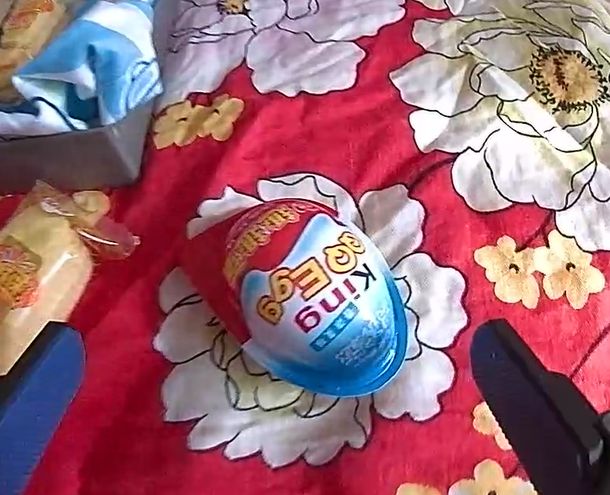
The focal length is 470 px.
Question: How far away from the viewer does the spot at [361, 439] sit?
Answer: About 0.137 m.

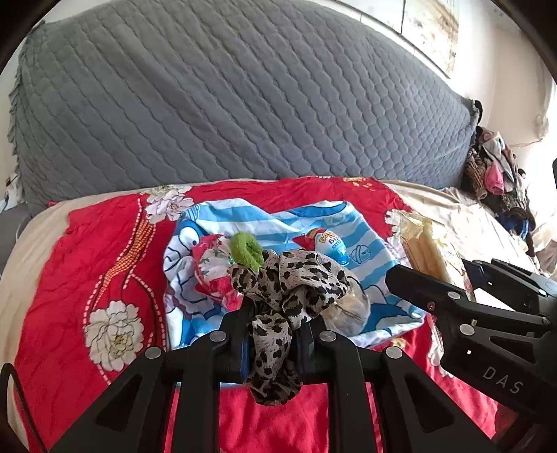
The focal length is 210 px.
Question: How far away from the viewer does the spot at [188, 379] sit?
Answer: About 0.053 m.

